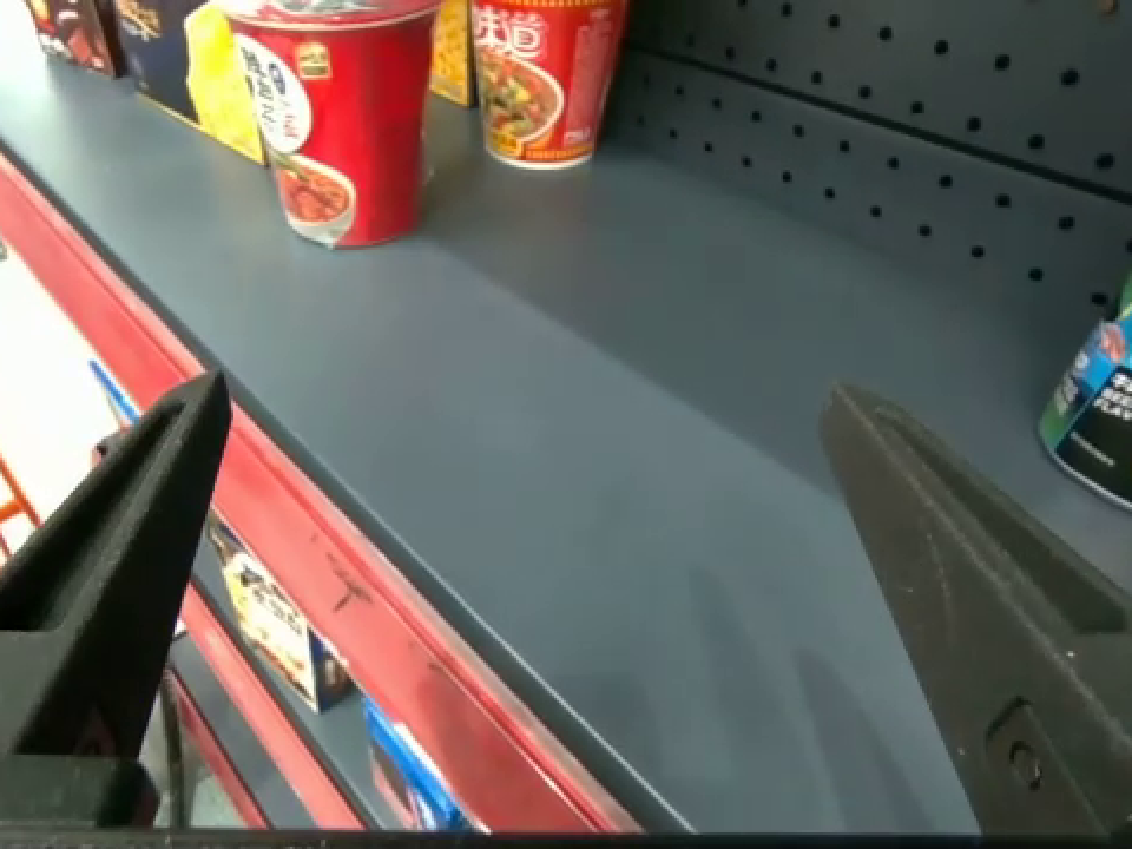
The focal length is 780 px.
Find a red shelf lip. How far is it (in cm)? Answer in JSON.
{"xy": [522, 786], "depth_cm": 20.7}
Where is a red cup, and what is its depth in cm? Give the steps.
Location: (543, 38)
Opposite edges: (479, 84), (609, 84)
Apparent span = 609 − 479 = 130 px
Actual span ≈ 7.1 cm
Depth = focal length × actual span / apparent span = 780 × 7.1 / 130 = 42.6 cm
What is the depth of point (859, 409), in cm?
11.1
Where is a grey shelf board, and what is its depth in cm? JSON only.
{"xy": [538, 376], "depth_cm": 28.2}
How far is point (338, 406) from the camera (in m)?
0.27
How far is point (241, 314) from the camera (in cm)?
31.1
